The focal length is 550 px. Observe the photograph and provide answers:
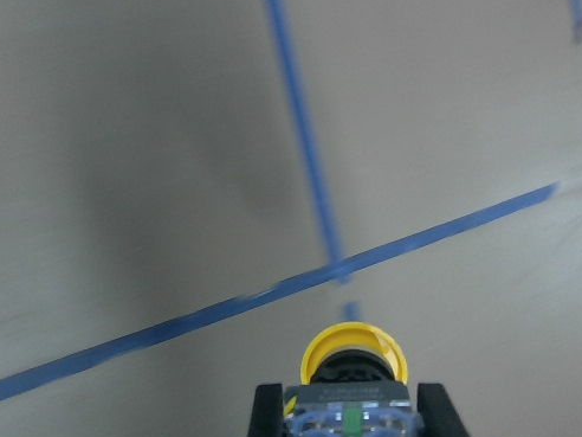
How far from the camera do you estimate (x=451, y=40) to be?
313 mm

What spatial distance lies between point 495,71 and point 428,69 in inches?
1.65

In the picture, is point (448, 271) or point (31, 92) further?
point (448, 271)

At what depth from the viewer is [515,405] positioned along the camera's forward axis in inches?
13.21

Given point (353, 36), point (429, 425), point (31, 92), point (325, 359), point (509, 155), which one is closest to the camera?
point (429, 425)

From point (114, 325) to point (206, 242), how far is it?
6.4 cm

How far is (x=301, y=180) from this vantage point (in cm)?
30.3

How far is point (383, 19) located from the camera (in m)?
0.306

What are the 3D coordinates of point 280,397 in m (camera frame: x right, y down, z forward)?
(-0.003, 0.047, 0.145)

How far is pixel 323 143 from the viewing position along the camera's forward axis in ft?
0.999

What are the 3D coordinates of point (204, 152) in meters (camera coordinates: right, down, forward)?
(-0.046, -0.035, 0.293)

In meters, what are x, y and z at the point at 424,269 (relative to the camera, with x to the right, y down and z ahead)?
(0.078, 0.030, 0.320)

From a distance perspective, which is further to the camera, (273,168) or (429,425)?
(273,168)

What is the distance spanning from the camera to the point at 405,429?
0.433 feet

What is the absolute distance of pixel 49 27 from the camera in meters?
0.276

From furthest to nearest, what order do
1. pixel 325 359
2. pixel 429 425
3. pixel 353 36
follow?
1. pixel 353 36
2. pixel 325 359
3. pixel 429 425

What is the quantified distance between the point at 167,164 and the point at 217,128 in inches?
1.25

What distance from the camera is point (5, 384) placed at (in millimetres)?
284

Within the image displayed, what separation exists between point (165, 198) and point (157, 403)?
0.109 meters

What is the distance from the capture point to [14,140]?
0.909 feet

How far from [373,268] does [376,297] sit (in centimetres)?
1.7

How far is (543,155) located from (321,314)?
16.6cm

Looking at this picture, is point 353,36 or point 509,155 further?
point 509,155
